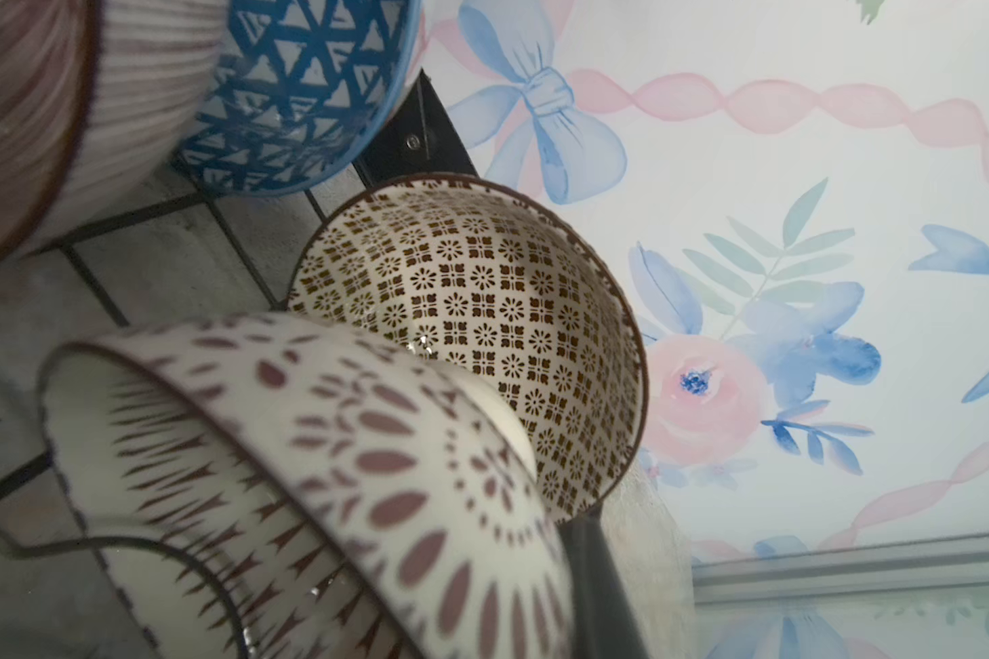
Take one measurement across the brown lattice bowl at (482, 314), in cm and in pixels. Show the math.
Actual span ≈ 10.4 cm
Edge pixels: (345, 203), (643, 433)
Span in pixels = sqrt((643 - 345)^2 + (433 - 203)^2) = 376 px
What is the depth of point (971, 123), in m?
0.267
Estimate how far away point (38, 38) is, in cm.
9.5
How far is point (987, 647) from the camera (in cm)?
38.4
